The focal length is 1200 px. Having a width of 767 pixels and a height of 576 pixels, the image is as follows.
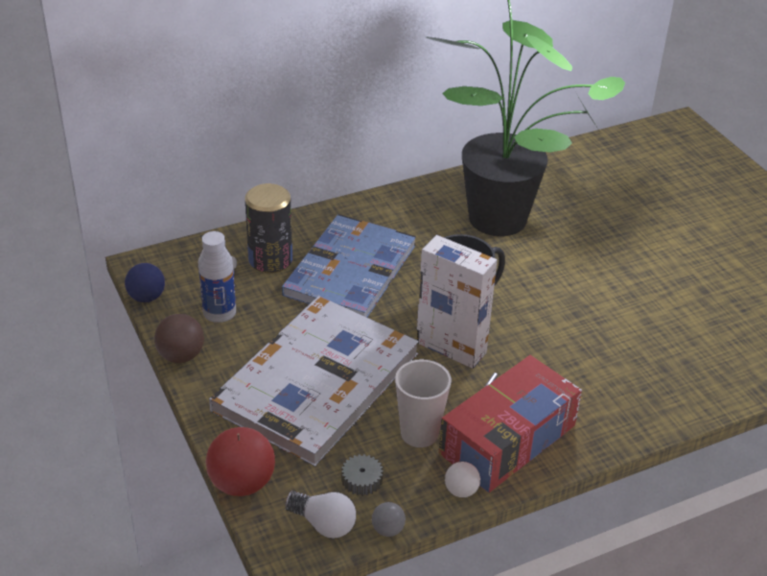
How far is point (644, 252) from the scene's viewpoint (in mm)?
1844

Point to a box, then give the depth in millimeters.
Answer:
[510, 421], 1476 millimeters

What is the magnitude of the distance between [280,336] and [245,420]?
15.4 cm

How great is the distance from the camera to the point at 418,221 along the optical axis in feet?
6.196

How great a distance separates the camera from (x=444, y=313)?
1611 mm

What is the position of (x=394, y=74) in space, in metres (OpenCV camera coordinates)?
(0.018, -0.351, 1.972)

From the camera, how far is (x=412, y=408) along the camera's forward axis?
147.5 cm

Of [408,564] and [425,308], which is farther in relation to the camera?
[408,564]

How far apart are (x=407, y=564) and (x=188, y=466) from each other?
1.669ft

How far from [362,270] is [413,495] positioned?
1.359 feet

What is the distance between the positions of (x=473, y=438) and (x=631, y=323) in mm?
386

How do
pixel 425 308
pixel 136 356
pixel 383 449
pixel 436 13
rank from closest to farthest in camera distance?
pixel 383 449 → pixel 425 308 → pixel 436 13 → pixel 136 356

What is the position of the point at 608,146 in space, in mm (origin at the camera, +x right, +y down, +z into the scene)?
(387, -244, 2062)

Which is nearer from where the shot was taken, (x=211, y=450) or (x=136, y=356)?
(x=211, y=450)

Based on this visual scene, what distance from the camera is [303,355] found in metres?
1.617

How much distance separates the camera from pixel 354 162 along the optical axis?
2050mm

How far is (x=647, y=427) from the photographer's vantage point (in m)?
1.566

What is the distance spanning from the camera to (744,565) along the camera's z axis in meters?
1.216

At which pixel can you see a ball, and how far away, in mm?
(462, 479), 1443 mm
